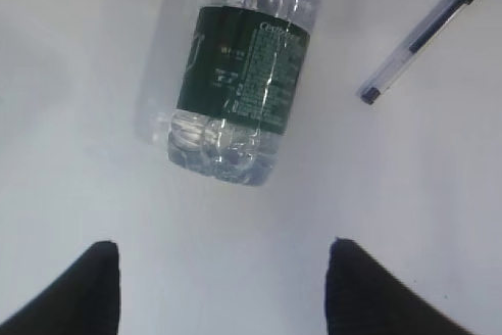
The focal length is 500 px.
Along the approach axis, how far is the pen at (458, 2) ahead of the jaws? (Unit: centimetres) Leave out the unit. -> 21.1
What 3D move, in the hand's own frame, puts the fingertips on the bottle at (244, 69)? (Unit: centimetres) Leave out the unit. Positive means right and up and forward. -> (1.1, 2.0, 13.5)
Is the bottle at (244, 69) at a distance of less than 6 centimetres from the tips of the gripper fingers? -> no
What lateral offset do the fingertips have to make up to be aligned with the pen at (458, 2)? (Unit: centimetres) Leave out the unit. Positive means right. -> 14.2
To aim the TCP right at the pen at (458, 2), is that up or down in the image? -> up
